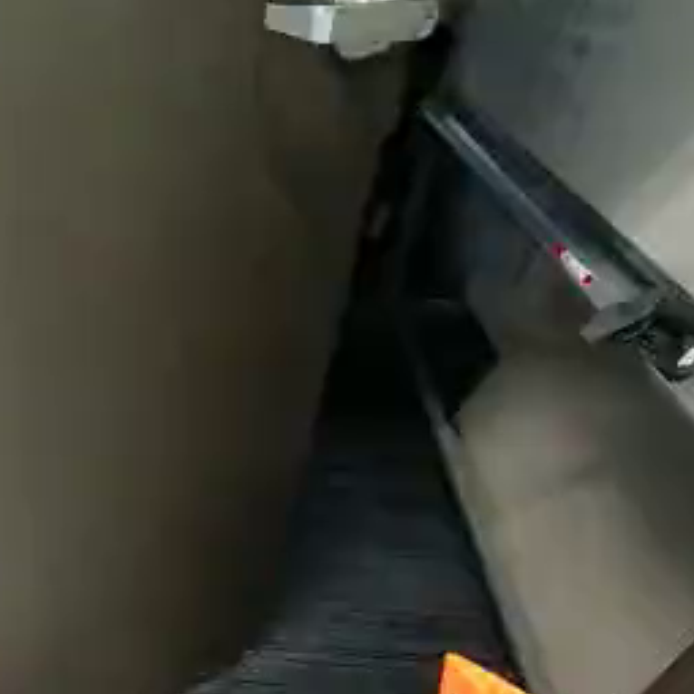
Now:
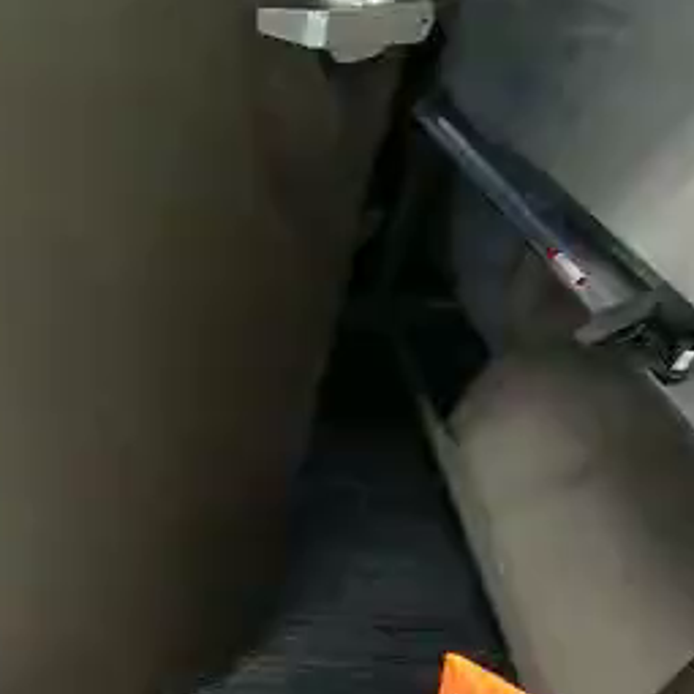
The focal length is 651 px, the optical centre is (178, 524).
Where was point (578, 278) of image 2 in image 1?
[584, 276]
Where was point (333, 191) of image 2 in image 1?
[340, 187]
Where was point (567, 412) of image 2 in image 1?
[572, 410]
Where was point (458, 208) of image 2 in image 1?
[466, 207]
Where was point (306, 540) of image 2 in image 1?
[310, 536]
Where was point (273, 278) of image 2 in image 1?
[280, 273]
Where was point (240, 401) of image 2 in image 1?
[247, 395]
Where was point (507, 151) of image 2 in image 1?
[514, 149]
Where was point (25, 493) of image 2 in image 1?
[34, 484]
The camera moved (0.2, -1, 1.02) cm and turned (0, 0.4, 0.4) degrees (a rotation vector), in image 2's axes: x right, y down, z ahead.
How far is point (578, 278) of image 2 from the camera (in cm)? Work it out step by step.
Match in image 1: (584, 276)
Lens distortion: small
Corrected for the turn = (584, 276) rotated by (0, -0.4, -0.4) degrees = (576, 274)
Parallax in y = 274 - 278 = -4 px, too small to triangulate
Depth ~ 98.9 cm
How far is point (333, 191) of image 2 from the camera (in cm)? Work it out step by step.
Match in image 1: (340, 187)
Lens distortion: small
Corrected for the turn = (340, 187) rotated by (0, -0.4, -0.4) degrees = (333, 186)
Parallax in y = 186 - 191 = -5 px, too small to triangulate
Depth ~ 67.5 cm
